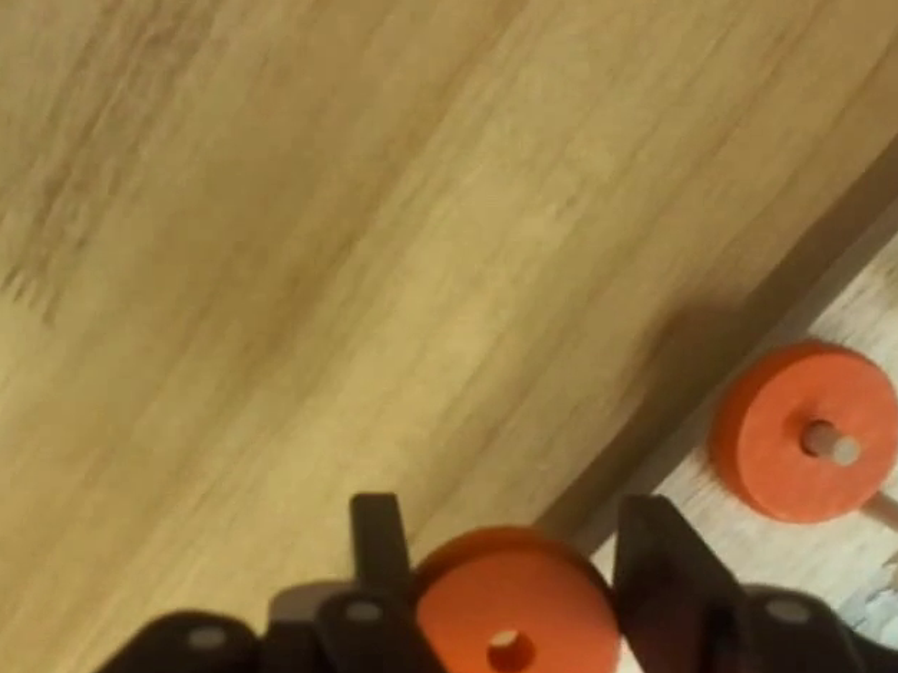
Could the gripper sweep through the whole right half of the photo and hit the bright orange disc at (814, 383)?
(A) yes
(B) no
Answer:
(A) yes
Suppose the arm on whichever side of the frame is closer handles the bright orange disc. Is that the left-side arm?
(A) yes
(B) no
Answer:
(B) no
